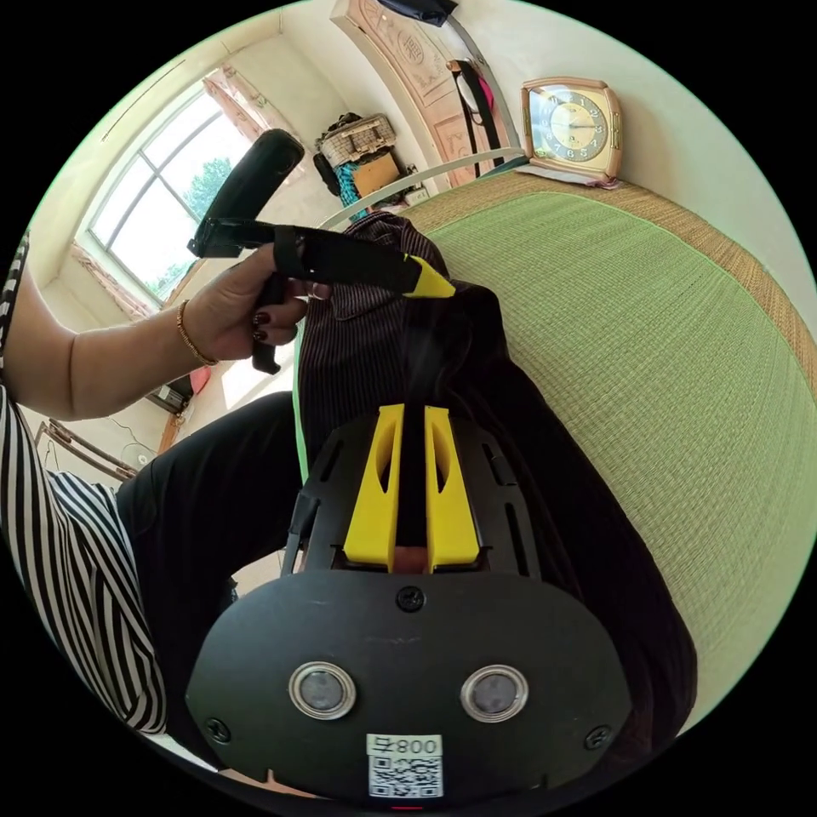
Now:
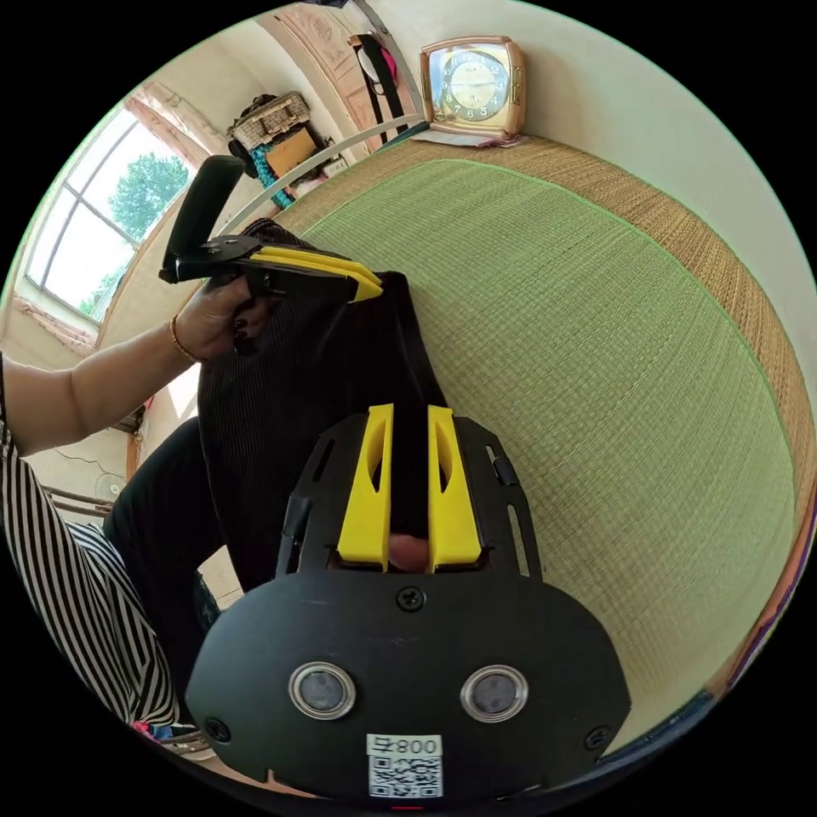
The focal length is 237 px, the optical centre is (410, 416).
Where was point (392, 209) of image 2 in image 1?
[527, 225]
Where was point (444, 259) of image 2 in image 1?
[601, 275]
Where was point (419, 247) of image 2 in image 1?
[572, 260]
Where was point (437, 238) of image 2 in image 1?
[586, 256]
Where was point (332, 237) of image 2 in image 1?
[464, 239]
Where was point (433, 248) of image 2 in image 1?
[587, 264]
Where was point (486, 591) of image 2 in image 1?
on the gripper
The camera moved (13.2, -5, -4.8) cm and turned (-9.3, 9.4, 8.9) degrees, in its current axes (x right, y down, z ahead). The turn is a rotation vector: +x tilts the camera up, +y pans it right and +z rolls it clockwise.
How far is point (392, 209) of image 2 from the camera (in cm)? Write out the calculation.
Match in image 1: (527, 225)
Lens distortion: too large to triangulate
Depth by eye ≈ 32.2 cm
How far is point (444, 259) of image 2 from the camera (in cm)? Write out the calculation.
Match in image 1: (601, 275)
Lens distortion: too large to triangulate
Depth by eye ≈ 25.7 cm
